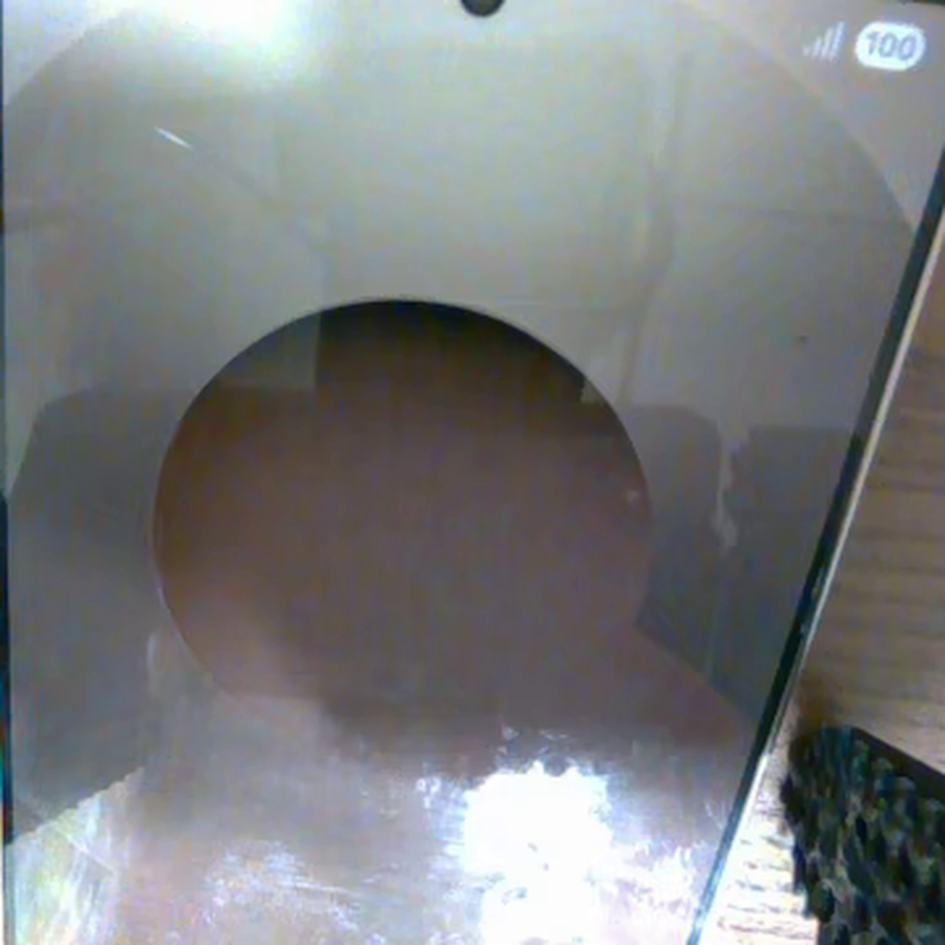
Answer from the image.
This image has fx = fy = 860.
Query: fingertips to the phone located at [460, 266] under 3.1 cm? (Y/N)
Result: N
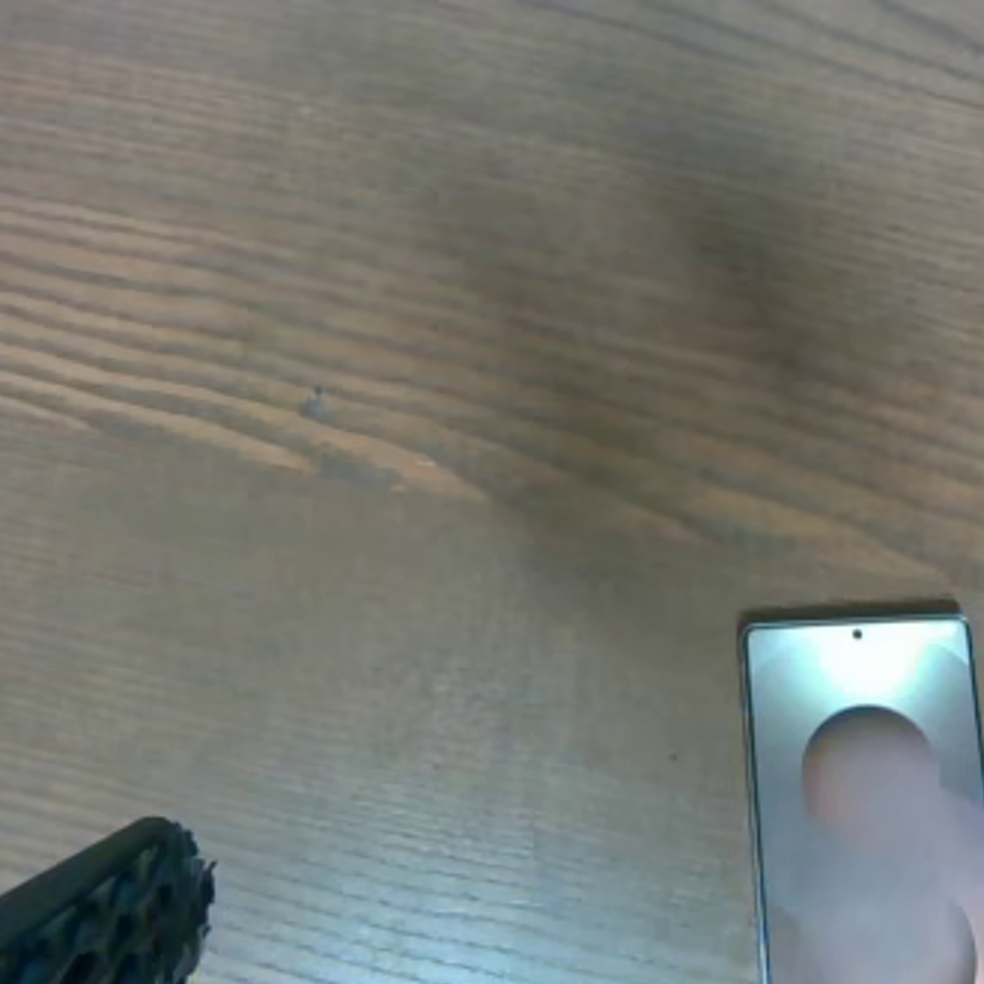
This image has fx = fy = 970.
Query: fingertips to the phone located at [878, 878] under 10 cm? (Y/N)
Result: N
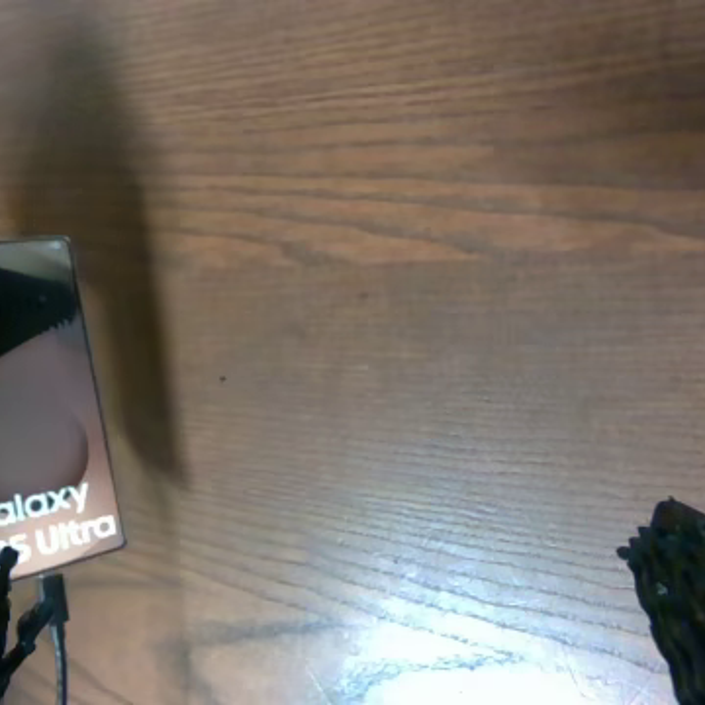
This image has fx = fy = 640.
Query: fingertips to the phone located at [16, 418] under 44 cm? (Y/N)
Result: Y
